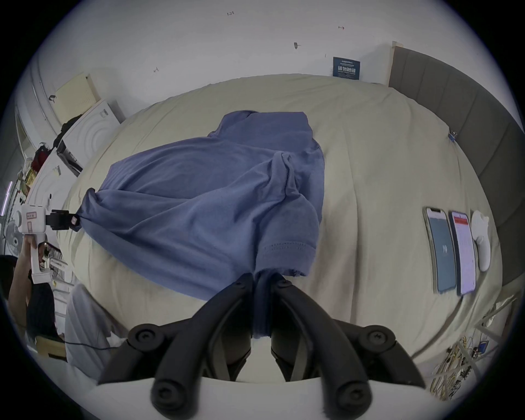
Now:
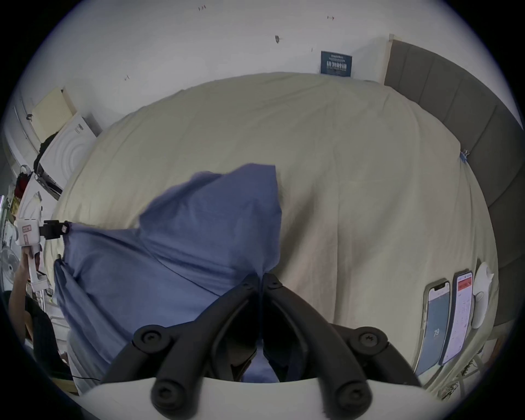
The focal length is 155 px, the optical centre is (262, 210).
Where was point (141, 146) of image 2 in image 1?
[185, 119]
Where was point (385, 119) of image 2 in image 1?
[382, 108]
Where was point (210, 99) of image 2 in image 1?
[243, 90]
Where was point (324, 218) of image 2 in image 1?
[337, 152]
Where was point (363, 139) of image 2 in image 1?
[364, 117]
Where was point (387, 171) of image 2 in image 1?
[380, 135]
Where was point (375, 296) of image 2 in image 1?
[381, 199]
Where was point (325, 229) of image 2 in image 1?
[339, 158]
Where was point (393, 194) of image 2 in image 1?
[385, 147]
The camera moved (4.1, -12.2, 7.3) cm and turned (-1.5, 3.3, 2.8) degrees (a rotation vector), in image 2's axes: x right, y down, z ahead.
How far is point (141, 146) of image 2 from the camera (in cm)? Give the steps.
In image 1: (185, 119)
Lens distortion: too large to triangulate
Estimated depth ≈ 31.9 cm
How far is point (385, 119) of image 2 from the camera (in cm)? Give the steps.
In image 1: (382, 108)
Lens distortion: too large to triangulate
Estimated depth ≈ 25.7 cm
